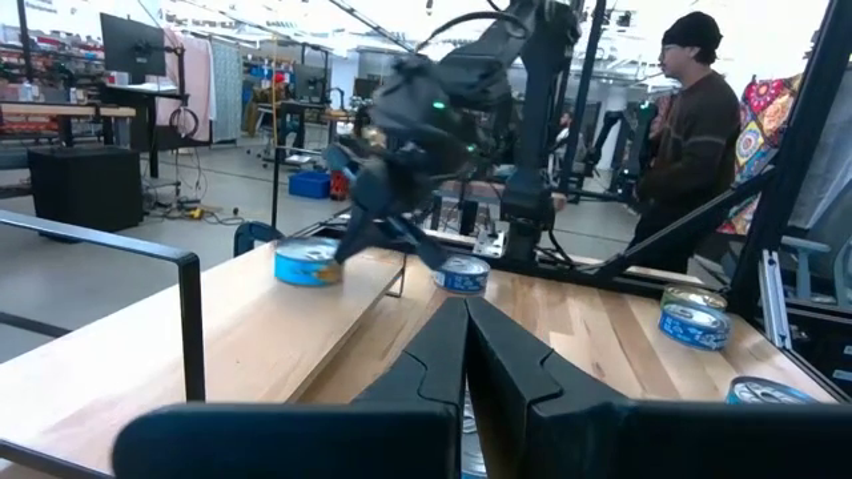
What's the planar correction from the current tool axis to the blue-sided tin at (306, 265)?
left 15.0 centimeters, down 13.6 centimeters
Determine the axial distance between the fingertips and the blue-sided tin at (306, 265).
~35.8 centimeters
